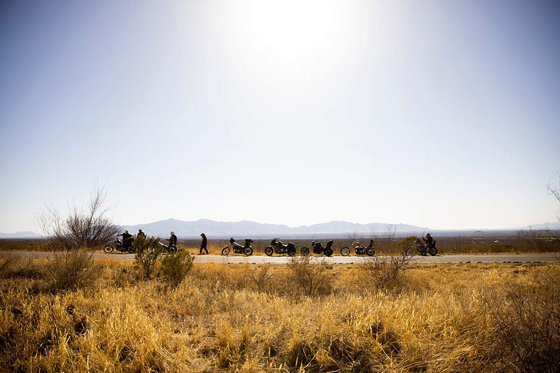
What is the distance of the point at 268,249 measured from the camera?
22.7 m

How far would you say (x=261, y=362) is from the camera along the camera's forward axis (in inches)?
135

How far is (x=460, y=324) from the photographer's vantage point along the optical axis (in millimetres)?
4215

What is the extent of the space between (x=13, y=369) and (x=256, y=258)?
52.7ft

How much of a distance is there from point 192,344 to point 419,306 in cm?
468

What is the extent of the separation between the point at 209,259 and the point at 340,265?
8.83m

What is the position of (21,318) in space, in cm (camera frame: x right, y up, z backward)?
(-497, -253, -454)

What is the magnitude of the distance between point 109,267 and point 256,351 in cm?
971

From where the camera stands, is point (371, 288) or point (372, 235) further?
point (372, 235)

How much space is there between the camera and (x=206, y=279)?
902cm

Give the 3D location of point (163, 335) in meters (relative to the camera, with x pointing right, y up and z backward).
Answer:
(-1.88, -2.39, -3.80)

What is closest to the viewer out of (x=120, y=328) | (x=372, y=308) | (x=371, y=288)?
(x=120, y=328)

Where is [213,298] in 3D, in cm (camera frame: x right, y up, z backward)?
(-177, -298, -629)

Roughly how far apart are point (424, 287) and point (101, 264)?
13058 millimetres

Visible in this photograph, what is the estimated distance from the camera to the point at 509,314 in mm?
3959

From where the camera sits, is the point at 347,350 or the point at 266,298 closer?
the point at 347,350

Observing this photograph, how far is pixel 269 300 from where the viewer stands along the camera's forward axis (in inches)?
245

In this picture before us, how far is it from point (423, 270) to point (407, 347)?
10.7 meters

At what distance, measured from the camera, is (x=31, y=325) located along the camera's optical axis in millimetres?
4258

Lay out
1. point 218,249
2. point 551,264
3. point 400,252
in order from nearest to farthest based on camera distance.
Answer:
point 400,252 < point 551,264 < point 218,249

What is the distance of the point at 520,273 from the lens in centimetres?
1119

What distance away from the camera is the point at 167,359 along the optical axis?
326 cm

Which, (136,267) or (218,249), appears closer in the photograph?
(136,267)
